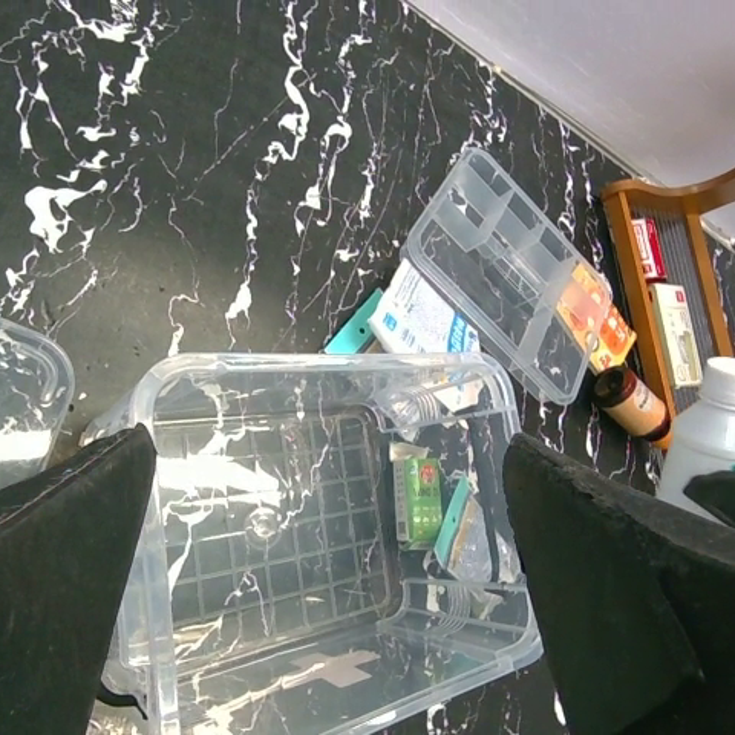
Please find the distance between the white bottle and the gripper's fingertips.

0.245m

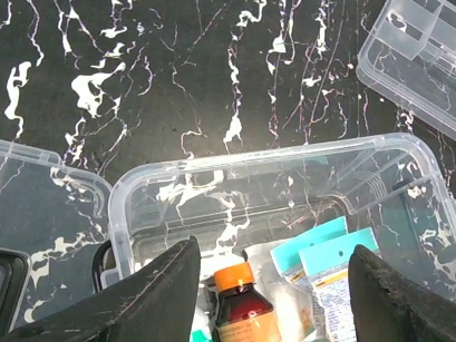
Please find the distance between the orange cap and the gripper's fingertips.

0.176m

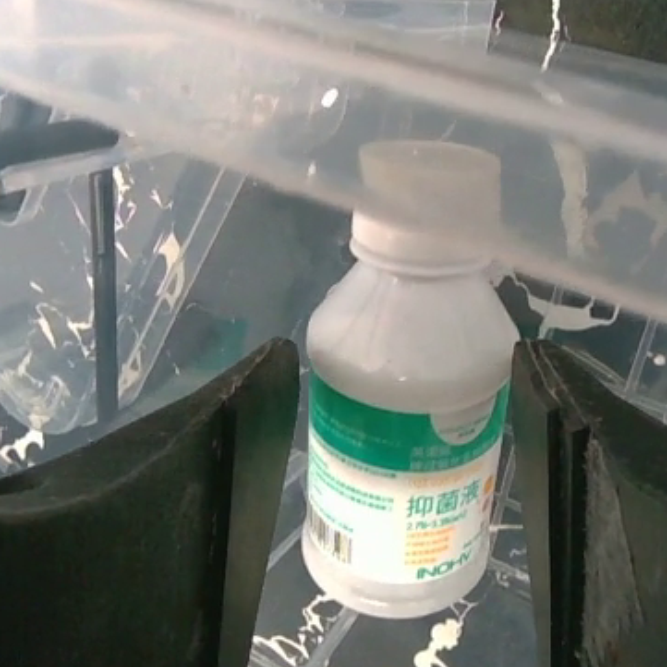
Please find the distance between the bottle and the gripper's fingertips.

0.013m

